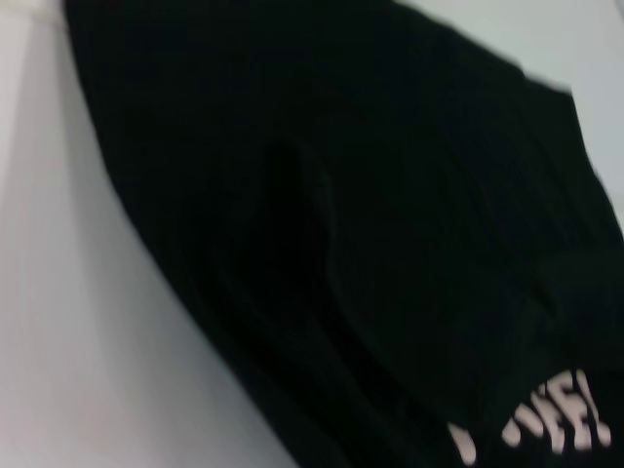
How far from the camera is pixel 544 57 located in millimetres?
653

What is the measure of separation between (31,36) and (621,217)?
55.0cm

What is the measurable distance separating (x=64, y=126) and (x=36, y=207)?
0.145 ft

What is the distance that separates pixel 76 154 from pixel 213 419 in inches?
5.21

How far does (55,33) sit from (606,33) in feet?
2.628

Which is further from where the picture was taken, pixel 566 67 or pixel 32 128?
pixel 566 67

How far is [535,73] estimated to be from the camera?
0.617m

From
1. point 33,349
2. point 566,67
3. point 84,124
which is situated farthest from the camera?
point 566,67

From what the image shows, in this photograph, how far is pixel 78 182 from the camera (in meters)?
0.264

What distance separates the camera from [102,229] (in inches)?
10.33

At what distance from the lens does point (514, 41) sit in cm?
61.8

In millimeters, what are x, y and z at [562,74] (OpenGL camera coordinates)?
(283, 180, -663)

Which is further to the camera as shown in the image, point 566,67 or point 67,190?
point 566,67

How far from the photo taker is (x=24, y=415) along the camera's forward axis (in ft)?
0.709

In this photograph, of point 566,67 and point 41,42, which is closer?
point 41,42

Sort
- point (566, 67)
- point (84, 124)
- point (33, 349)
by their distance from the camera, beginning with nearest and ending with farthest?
point (33, 349) < point (84, 124) < point (566, 67)

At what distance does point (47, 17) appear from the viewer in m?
0.286

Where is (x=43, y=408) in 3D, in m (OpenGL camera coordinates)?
(-0.096, -0.063, -0.220)

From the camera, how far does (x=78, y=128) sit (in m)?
0.274

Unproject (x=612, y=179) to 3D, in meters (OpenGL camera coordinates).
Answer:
(0.321, 0.060, -0.627)

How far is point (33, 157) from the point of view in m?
0.254

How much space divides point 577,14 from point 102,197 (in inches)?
29.44
